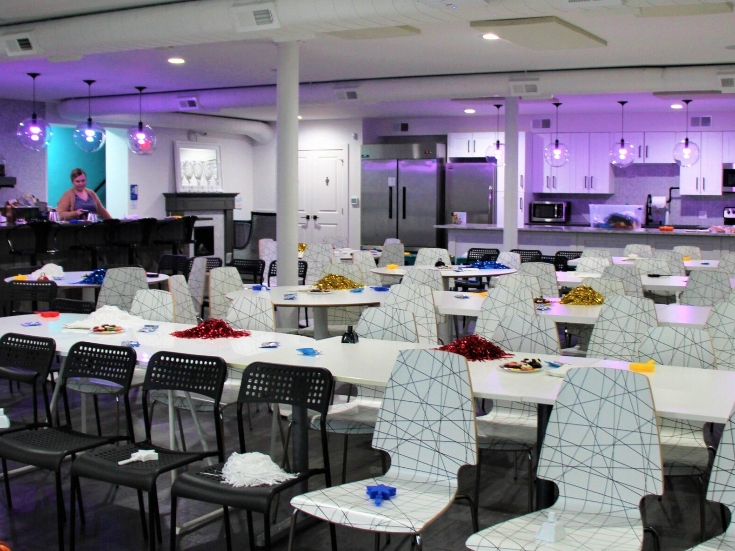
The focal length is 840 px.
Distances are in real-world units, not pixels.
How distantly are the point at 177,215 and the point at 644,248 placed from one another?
9.53m

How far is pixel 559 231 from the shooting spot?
1280 cm

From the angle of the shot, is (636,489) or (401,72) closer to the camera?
(636,489)

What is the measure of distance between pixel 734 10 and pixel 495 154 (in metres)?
8.24

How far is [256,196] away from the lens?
17.9 m

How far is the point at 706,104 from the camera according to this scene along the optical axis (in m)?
12.7

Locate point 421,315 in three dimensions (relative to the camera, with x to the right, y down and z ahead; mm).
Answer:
(357, 263, 5519)

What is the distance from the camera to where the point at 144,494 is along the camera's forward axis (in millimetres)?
4664

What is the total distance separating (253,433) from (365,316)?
120cm

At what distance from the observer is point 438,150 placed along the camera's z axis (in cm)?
1496

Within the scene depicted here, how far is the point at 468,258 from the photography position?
35.6 ft

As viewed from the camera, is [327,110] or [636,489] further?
[327,110]

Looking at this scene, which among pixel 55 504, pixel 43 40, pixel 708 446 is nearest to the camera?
pixel 708 446

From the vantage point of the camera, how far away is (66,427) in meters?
4.20

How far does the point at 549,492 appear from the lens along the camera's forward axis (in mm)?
3444

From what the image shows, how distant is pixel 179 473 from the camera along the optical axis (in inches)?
142

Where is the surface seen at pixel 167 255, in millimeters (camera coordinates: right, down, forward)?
(-2224, -221, 9507)

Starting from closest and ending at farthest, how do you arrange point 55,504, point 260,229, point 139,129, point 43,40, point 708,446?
point 708,446, point 55,504, point 43,40, point 139,129, point 260,229

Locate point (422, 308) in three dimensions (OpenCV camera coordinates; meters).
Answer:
(0.37, 0.22, 5.59)

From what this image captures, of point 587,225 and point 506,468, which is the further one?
point 587,225

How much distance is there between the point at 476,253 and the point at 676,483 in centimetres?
678

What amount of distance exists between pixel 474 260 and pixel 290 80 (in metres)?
3.57

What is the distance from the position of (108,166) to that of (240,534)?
12648mm
